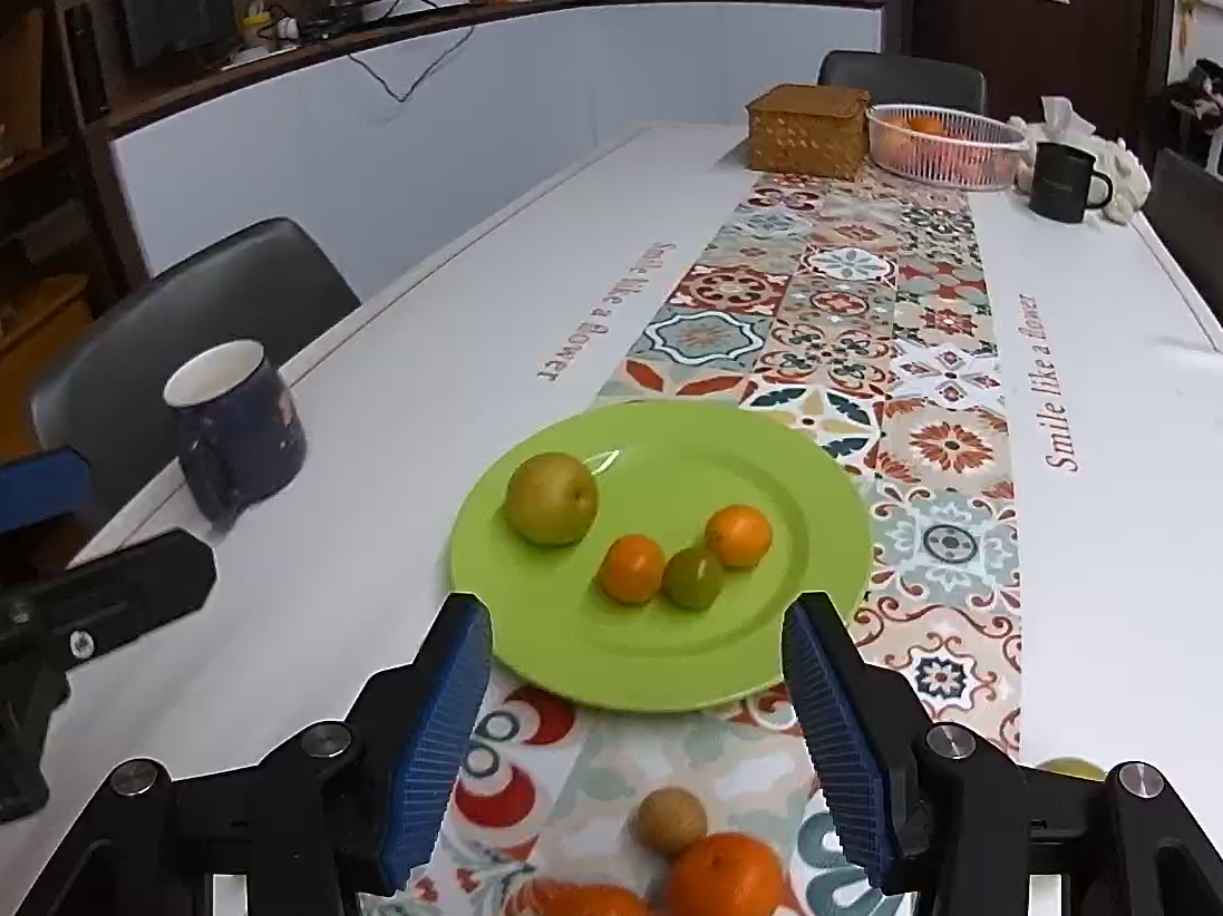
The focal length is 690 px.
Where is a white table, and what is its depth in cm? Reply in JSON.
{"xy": [1185, 549], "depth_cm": 32.3}
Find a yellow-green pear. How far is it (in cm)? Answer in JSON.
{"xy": [552, 499], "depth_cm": 34.3}
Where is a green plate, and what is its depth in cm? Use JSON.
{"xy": [739, 661], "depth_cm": 28.9}
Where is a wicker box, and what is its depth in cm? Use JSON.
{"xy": [808, 134], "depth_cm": 86.7}
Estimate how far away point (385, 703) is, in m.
0.087
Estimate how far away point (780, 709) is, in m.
0.283
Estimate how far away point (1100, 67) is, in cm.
170.8
